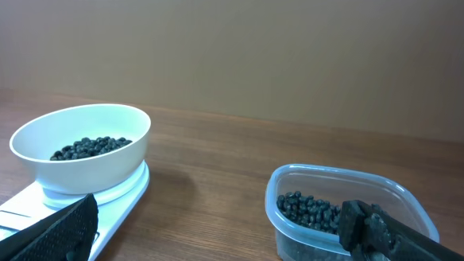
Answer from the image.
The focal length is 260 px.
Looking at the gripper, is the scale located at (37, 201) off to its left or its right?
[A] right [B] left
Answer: B
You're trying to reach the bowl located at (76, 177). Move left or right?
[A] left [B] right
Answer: A
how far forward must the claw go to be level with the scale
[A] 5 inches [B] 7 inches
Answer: B
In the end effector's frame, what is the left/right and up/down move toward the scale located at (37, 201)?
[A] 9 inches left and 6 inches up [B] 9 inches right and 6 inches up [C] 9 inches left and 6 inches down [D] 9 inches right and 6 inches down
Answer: C
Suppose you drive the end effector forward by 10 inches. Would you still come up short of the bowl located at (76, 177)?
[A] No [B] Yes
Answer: A
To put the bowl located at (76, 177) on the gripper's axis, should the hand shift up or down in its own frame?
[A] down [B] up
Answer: A
